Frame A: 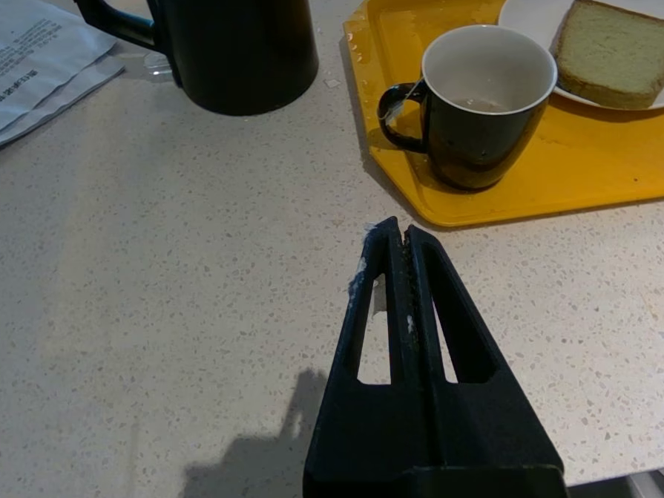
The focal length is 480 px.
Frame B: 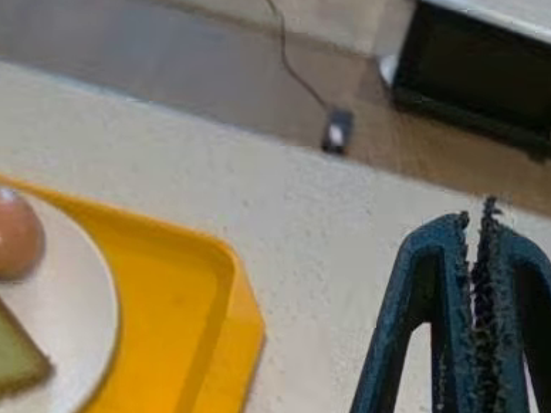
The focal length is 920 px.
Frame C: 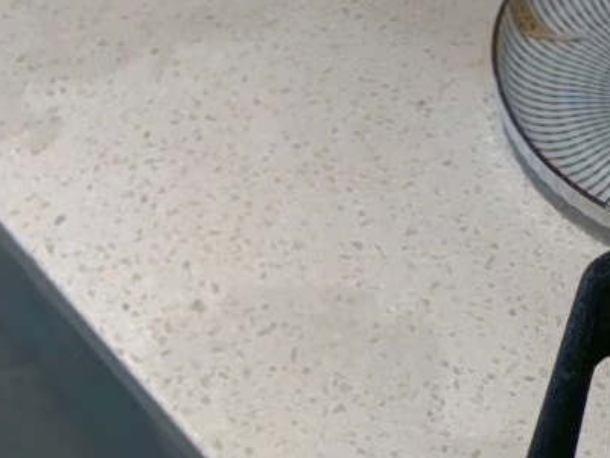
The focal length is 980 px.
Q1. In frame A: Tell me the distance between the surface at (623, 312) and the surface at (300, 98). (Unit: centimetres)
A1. around 33 centimeters

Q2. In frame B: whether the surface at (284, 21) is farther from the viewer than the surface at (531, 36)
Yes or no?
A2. yes

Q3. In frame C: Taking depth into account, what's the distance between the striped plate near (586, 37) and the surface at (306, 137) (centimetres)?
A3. around 14 centimeters

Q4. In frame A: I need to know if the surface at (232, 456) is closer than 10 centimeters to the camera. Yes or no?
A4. no

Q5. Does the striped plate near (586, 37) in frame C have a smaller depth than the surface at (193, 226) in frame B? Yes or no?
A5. yes

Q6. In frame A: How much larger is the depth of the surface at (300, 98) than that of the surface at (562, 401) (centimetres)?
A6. around 16 centimeters

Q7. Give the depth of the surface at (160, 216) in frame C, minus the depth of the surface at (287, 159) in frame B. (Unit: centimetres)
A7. -27 centimeters

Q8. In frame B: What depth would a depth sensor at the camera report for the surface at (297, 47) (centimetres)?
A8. around 208 centimeters

